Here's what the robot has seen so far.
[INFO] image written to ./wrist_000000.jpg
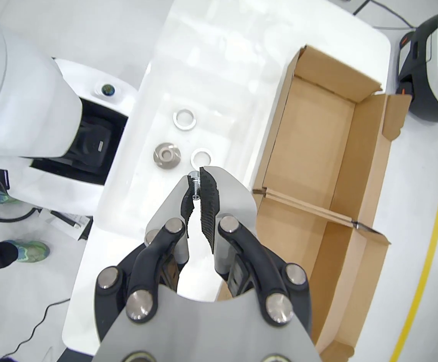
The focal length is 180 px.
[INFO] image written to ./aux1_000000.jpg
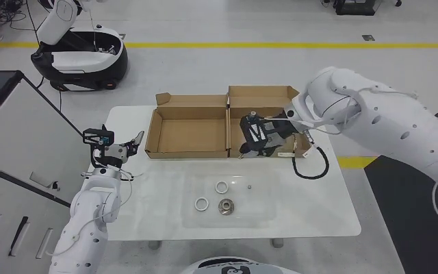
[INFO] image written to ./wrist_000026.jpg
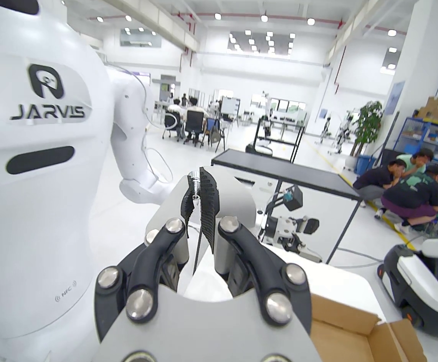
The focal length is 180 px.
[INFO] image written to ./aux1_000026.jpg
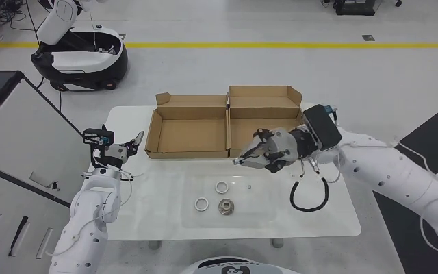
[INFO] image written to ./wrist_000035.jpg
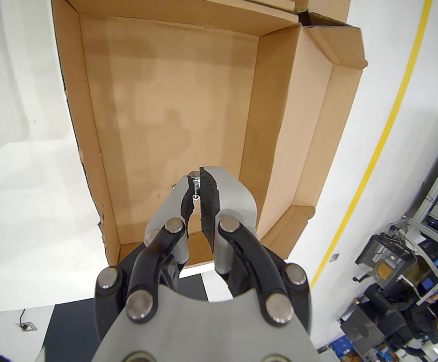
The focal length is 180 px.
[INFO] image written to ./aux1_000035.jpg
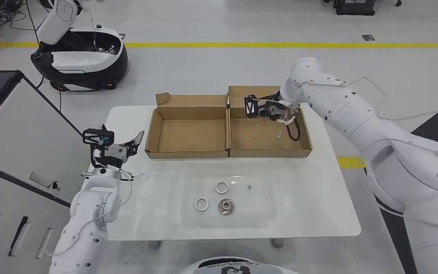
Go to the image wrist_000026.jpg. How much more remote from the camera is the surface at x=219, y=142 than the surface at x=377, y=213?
253.2 cm

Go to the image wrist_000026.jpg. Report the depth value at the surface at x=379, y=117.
400.9 cm

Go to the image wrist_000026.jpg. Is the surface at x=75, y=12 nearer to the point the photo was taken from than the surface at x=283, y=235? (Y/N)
N

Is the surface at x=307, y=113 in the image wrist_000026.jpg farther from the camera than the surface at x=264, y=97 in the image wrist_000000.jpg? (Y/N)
Y

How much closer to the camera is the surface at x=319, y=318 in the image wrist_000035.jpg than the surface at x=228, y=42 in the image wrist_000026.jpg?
321.6 cm

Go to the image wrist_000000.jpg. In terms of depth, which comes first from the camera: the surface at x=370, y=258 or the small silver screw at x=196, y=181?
the small silver screw at x=196, y=181

